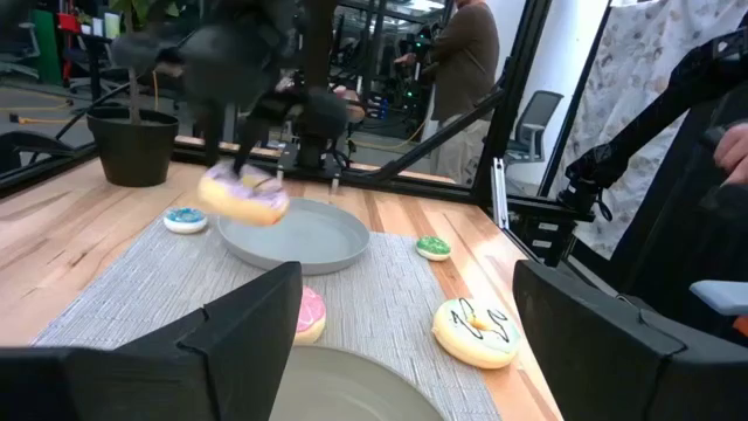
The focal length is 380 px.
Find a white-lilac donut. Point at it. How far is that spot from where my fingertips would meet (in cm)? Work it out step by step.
Where the fingertips would meet: pixel (412, 281), depth ≈ 11.0 cm
White-lilac donut: pixel (248, 198), depth ≈ 32.7 cm
Forward = object depth − fingertip depth = 32.7 − 11.0 = 21.7 cm
Right of the fingertips ≈ -12.1 cm
Down from the fingertips ≈ -3.4 cm
Distance = √(forward² + right² + down²) = √(21.7² + (-12.1)² + (-3.4)²) = 25.1 cm
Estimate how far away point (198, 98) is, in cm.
27.5
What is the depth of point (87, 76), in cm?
399.6
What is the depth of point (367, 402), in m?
0.27
